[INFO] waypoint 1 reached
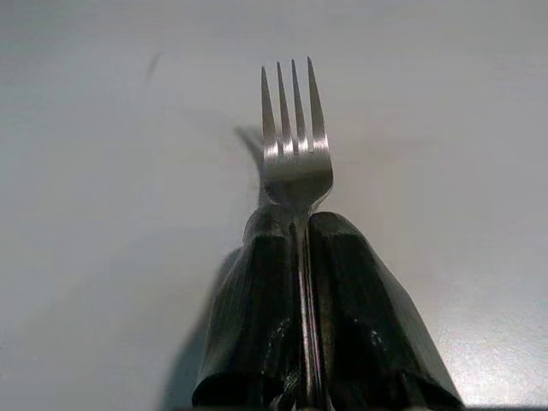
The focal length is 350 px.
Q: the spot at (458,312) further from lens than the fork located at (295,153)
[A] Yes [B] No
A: B
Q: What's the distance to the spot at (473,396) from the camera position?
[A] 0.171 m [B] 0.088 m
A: B
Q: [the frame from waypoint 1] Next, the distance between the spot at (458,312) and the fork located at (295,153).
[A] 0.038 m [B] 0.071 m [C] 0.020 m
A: B
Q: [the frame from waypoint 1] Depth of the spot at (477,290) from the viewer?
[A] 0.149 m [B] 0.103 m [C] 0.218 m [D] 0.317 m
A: B
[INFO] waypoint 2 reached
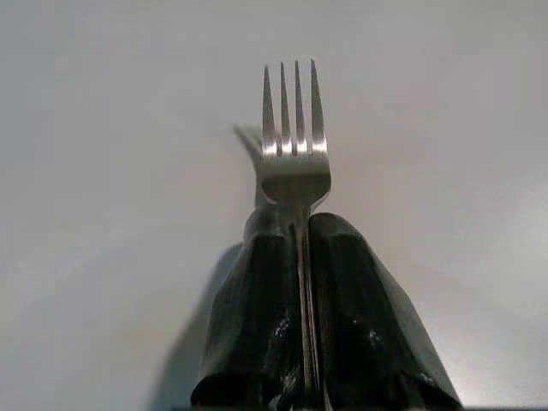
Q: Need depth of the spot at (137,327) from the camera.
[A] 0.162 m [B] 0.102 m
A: B
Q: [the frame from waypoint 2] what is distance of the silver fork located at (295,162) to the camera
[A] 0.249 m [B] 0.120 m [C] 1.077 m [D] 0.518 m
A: B
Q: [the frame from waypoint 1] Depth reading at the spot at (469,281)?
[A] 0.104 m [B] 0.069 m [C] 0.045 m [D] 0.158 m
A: A
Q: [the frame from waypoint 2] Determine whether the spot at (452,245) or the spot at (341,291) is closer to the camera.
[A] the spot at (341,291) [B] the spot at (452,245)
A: A
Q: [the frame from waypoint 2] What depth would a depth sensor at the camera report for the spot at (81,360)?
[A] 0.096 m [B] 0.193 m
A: A
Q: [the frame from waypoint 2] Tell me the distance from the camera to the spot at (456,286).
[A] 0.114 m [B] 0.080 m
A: A
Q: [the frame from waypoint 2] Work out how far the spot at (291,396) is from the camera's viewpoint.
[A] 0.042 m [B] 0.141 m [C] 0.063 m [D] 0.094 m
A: C
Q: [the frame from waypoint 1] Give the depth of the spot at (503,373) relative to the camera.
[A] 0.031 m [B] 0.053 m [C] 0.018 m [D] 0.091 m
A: D
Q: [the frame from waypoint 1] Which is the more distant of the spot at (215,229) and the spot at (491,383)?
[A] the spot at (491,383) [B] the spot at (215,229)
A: B
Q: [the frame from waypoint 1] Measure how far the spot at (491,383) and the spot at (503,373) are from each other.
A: 0.004 m.
